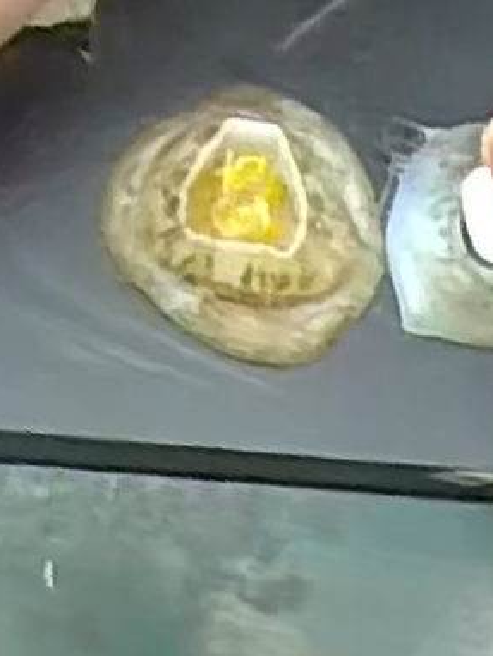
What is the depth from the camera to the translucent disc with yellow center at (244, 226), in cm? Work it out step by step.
Opposite edges: (101, 229), (382, 229)
Actual size parallel to the image plane ≈ 4.2 cm
Apparent size = 382 − 101 = 281 px
Focal length ≈ 1330 px
Distance from the camera = focal length × actual size ÷ apparent size = 1330 × 4.2 ÷ 281 = 19.9 cm
